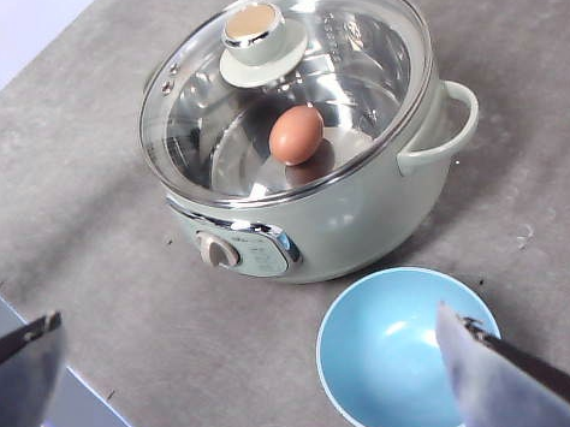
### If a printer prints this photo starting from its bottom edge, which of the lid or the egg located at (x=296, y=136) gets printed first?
the egg

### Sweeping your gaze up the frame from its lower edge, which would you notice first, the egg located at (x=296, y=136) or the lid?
the egg

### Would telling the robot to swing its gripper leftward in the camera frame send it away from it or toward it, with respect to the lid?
away from it

